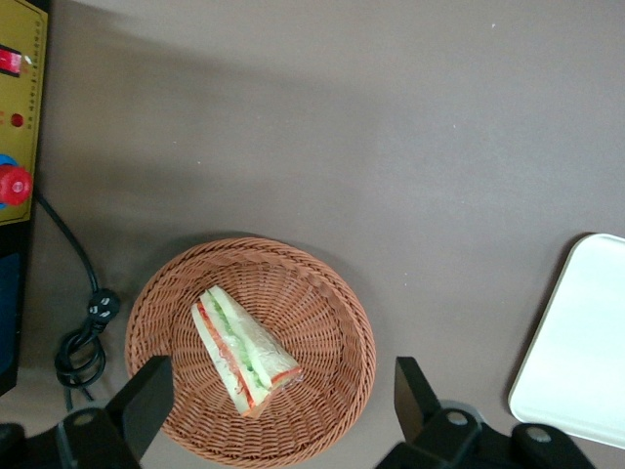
### If I add a logo on one half, which half makes it overlap the part of the cream tray @ (582, 343), right or left? Return JSON.
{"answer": "right"}

### If the cream tray @ (582, 343) were pushed to the left in the image, would it end up nearer the photo's centre? Return JSON.
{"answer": "yes"}

